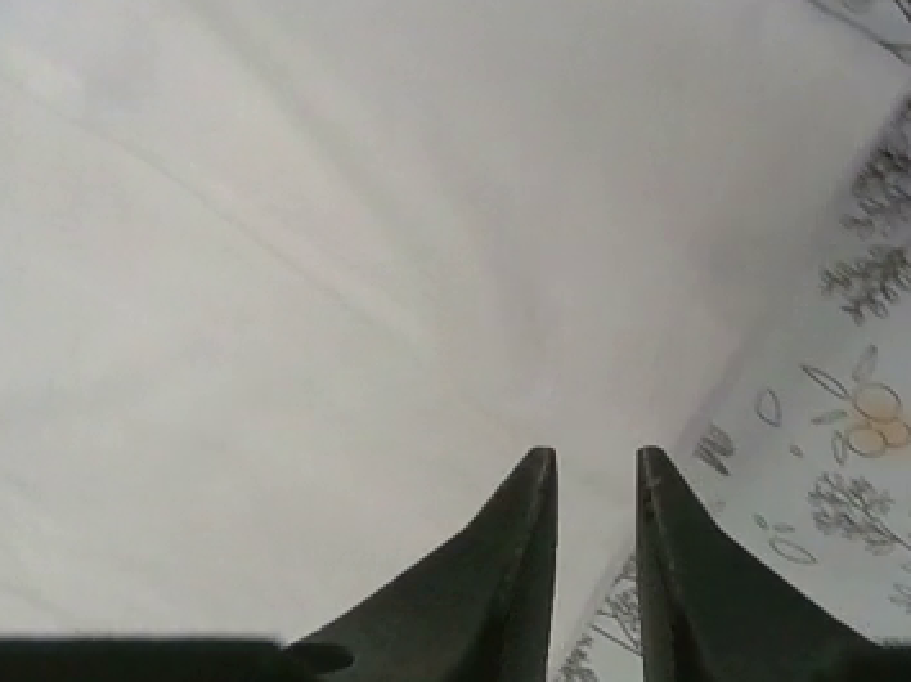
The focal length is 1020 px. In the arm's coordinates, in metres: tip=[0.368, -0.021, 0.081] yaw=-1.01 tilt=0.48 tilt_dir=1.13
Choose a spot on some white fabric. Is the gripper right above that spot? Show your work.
White fabric: pixel (279, 158)
Spot straight below the gripper: (690, 281)
Gap right in the picture ≈ -0.093 m
Gap up in the picture ≈ 0.019 m
Picture right, in the arm's axes = (cos(yaw), sin(yaw)) = (cos(-1.01), sin(-1.01)) = (0.532, -0.847)
Picture up, in the arm's axes = (-sin(yaw), cos(yaw)) = (0.847, 0.532)
Move = gap right × picture right + gap up × picture up = -0.093 × (0.532, -0.847) + 0.019 × (0.847, 0.532) = (-0.033, 0.089) m
Target = tip + move = (0.368, -0.021) + (-0.033, 0.089) = (0.335, 0.068) m
Length of the move = √((-0.033)² + 0.089²) = 0.095 m
Lined up (within 0.02 m)? 0.095 ≥ 0.02, so no
